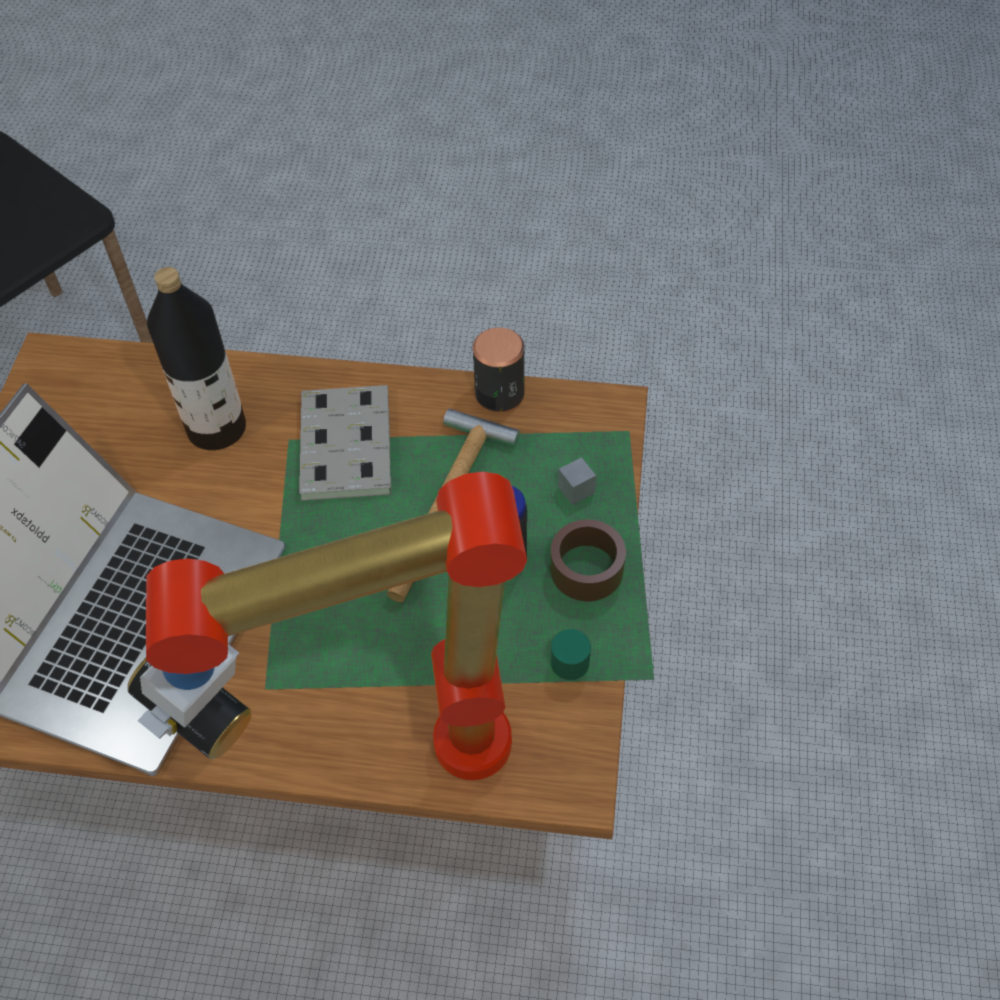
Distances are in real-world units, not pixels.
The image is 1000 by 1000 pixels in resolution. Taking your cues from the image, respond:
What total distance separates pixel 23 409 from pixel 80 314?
1.36 metres

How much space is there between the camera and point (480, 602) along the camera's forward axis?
3.941 ft

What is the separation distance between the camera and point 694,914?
2091 millimetres

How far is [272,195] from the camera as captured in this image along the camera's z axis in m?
3.11

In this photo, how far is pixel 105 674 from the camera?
1.59m

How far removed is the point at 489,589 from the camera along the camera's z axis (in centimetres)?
118.5

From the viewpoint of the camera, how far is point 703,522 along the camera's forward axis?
2536 mm

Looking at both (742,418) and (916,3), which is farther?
(916,3)

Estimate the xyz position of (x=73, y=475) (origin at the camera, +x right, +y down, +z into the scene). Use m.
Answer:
(-0.572, -0.033, 1.671)

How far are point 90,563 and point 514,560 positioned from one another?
0.80 m

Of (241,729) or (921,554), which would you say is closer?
(241,729)

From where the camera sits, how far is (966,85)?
3.31m

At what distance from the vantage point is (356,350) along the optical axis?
281.3cm

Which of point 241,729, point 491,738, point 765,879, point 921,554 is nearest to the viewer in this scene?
point 241,729

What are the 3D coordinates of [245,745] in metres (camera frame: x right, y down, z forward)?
(-0.316, 0.305, 1.547)

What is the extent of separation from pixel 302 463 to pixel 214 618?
674 millimetres

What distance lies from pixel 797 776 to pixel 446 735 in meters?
0.95
